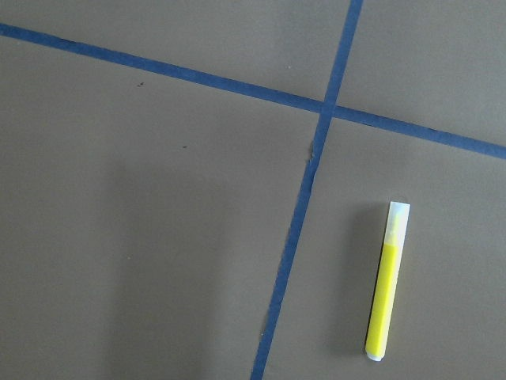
Question: Along its longest axis, how long is the yellow pen? A rough figure will do.
Answer: Around 5 inches, longest side.

Question: Give the depth of the yellow pen relative to the camera. A rough figure will do.
Answer: Approximately 12 inches.

